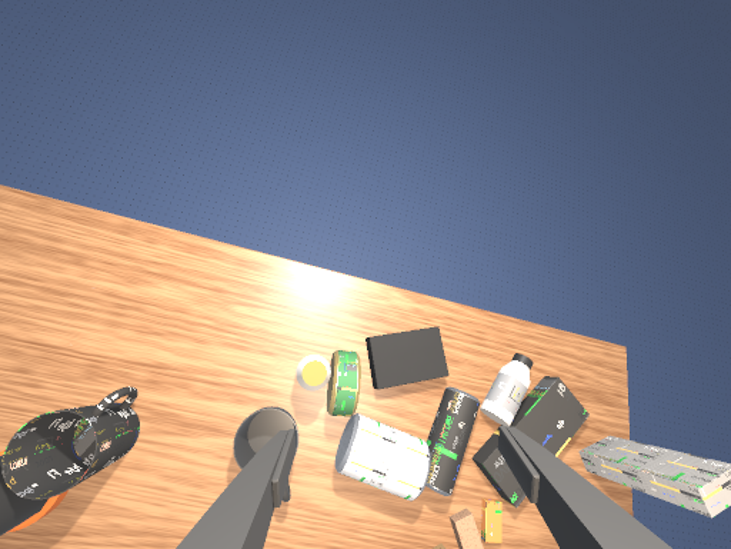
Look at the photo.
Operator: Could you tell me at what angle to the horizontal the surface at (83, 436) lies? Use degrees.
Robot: 1
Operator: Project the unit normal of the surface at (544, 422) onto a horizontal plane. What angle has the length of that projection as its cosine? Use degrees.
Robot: 90
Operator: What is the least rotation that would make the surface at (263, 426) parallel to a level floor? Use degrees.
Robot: 0
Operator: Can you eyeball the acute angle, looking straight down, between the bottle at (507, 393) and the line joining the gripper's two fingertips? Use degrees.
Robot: 53
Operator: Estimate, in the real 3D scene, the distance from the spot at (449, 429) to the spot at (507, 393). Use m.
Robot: 0.110
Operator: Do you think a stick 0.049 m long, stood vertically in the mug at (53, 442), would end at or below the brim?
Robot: Yes.
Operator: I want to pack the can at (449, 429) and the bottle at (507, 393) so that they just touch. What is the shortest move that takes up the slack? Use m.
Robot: 0.011
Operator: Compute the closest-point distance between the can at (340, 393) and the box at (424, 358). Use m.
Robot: 0.023
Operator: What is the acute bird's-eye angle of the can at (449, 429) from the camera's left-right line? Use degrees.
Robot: 64
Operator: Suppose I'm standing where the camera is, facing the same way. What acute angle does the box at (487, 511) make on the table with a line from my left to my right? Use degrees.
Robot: 83
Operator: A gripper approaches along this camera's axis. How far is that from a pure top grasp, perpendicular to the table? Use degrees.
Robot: 19
